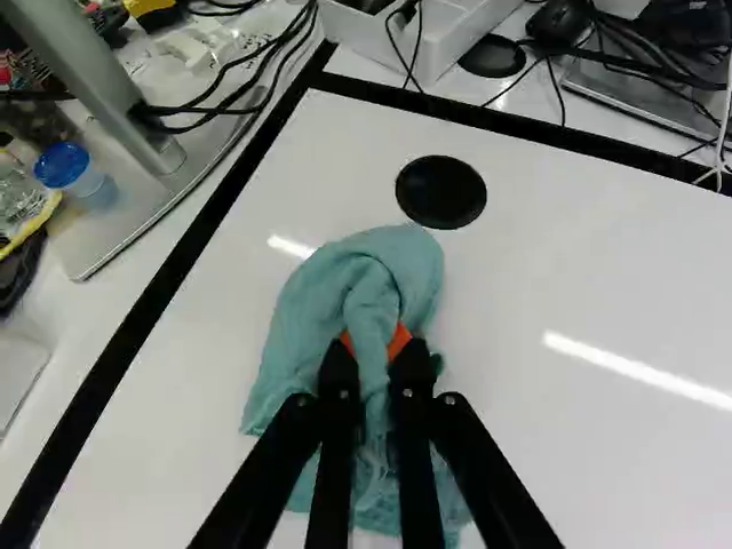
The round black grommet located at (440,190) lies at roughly 27 centimetres from the camera.
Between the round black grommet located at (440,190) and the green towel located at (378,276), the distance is 15 centimetres.
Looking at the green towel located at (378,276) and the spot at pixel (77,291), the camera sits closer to the green towel located at (378,276).
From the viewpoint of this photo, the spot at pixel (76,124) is 38 centimetres away.
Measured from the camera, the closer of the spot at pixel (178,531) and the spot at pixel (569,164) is the spot at pixel (178,531).
